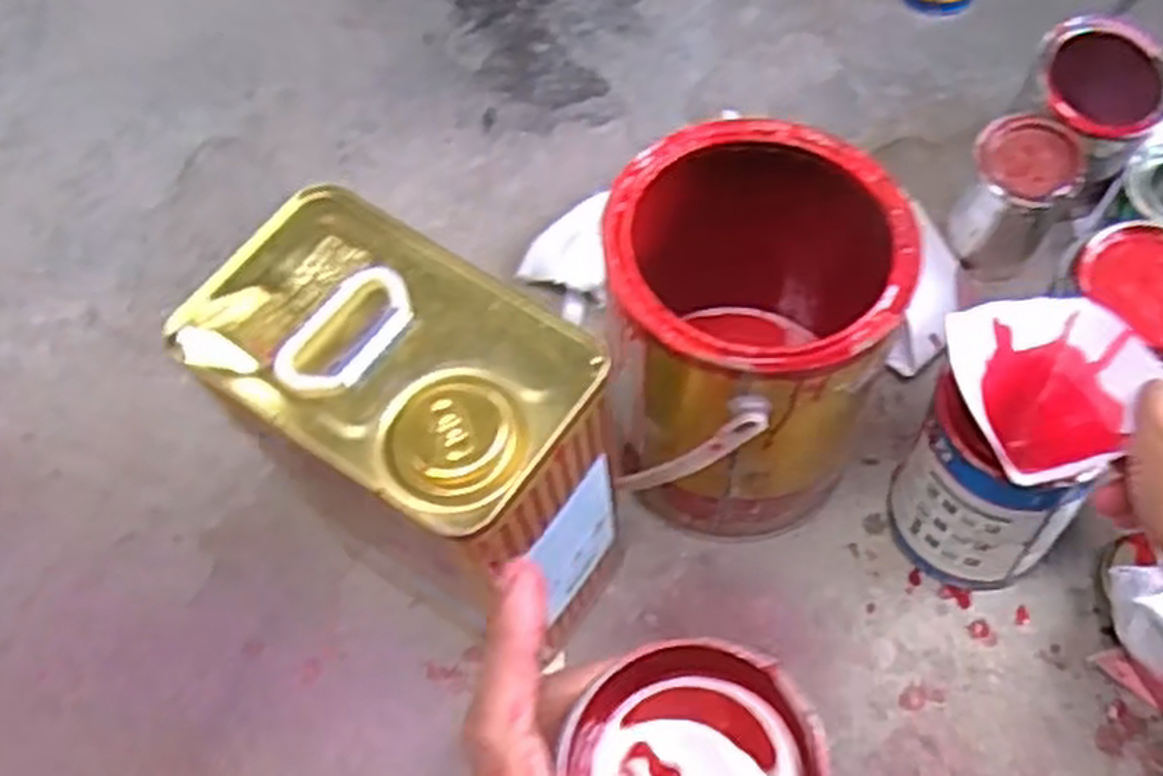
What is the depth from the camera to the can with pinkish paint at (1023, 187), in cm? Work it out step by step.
Edges: (1054, 121), (974, 279)
Physical size across the view ≈ 12.8 cm
Size in pixels = √((1054 - 974)² + (279 - 121)²) = 177 px
Focal length ≈ 1010 px
Distance = focal length · physical size / size in pixels = 1010 · 12.8 / 177 = 73.0 cm
